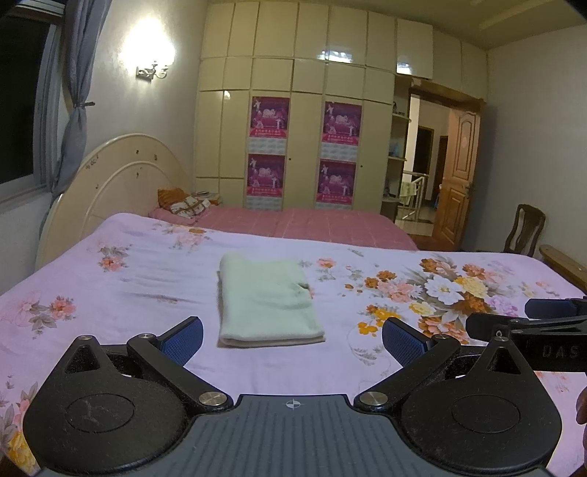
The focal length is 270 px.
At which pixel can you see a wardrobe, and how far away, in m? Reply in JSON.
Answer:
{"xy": [293, 128], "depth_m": 2.581}

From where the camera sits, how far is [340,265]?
761 millimetres

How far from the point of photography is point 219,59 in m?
2.231

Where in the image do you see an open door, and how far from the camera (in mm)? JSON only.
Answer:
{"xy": [457, 176], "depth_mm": 2906}

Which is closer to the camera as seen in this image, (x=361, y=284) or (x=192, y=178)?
(x=361, y=284)

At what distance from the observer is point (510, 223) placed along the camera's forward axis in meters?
2.138

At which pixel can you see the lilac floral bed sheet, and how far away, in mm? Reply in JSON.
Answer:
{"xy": [146, 278], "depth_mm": 594}

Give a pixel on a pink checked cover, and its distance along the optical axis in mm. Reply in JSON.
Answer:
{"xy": [312, 224], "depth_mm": 1985}

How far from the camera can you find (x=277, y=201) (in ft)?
9.493

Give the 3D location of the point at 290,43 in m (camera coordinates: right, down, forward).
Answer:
(-0.017, -2.133, 2.173)

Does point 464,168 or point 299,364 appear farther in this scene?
point 464,168

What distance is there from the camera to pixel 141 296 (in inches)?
20.85

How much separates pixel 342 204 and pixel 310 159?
1.934 feet

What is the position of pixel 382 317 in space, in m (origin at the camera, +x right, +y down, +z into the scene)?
(0.191, 0.129, 0.549)

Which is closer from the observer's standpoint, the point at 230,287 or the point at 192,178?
the point at 230,287

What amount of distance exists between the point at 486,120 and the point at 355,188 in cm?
192.1

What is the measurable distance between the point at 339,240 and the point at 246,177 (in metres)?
1.515

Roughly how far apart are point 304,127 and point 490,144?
2.180 metres

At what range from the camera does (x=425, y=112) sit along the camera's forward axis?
4967 millimetres

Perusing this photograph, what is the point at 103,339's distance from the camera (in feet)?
1.295

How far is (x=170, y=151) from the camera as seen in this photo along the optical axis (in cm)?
200.7

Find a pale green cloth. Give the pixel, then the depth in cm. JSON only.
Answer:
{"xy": [265, 299], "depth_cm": 52.5}

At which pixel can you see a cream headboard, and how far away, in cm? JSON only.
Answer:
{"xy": [121, 183], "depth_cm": 142.0}
